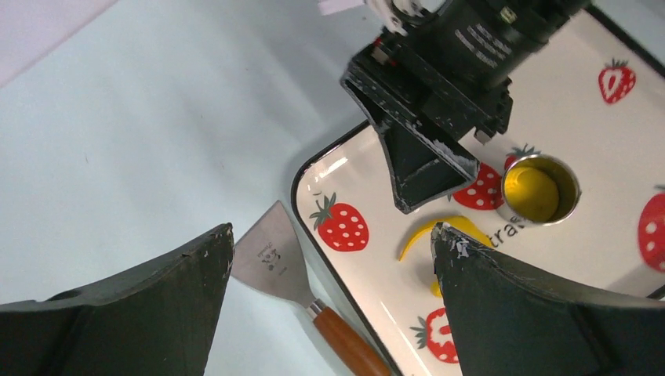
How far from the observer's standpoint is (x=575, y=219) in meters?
0.30

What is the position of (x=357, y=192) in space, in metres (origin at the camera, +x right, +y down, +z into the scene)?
(0.022, 0.004, 0.334)

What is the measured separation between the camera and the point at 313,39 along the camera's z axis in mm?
381

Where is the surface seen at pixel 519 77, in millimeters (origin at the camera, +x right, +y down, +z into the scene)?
(184, -110, 334)

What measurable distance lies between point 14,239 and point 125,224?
14.1cm

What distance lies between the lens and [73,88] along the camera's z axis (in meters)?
0.42

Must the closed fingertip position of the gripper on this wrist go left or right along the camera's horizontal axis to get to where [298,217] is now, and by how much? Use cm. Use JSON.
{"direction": "left", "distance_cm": 3.3}

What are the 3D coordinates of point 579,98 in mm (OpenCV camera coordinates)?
(235, -87, 320)

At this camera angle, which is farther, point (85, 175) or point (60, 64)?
point (60, 64)

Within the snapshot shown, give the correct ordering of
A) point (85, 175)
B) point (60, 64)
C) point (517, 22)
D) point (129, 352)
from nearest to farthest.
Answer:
point (129, 352)
point (517, 22)
point (85, 175)
point (60, 64)

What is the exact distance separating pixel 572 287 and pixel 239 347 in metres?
0.31

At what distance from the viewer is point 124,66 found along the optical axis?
0.41 metres

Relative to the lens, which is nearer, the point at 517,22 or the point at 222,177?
the point at 517,22

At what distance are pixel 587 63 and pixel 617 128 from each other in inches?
2.77

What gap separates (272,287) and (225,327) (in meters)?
0.06

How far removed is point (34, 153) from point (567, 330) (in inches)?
21.19

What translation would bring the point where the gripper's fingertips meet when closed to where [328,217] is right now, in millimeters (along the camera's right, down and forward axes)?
(-4, 9, 183)

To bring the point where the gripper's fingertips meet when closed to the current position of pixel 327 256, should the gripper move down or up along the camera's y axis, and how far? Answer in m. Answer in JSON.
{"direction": "down", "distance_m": 0.044}

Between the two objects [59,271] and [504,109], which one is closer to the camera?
[504,109]

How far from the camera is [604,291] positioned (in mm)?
76

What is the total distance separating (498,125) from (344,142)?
0.16m

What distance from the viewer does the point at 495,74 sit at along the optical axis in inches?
7.44

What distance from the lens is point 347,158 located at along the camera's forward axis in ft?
1.12

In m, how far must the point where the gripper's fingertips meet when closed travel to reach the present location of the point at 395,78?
0.10

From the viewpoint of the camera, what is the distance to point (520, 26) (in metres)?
0.17

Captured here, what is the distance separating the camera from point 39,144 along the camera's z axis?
40.7 centimetres

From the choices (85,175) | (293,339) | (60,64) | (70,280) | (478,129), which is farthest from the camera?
(60,64)
